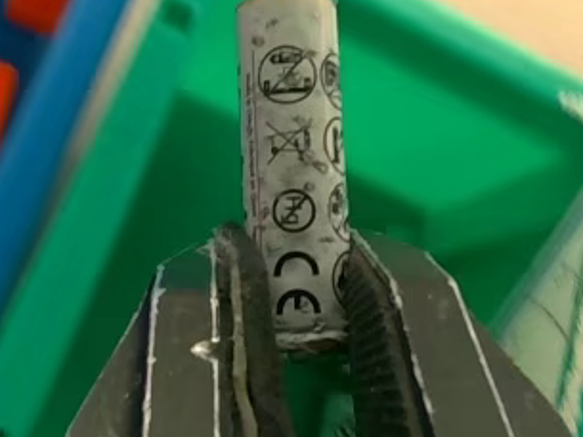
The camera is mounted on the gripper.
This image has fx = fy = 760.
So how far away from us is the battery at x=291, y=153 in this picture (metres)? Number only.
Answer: 0.100
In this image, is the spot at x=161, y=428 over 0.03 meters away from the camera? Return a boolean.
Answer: true
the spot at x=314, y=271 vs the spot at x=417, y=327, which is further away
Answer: spot at x=314, y=271
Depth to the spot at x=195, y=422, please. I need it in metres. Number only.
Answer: 0.061
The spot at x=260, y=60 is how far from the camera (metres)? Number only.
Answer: 0.103
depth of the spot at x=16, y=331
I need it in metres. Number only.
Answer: 0.124
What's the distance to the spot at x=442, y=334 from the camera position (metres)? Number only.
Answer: 0.072
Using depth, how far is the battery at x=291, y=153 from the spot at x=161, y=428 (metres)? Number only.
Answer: 0.048
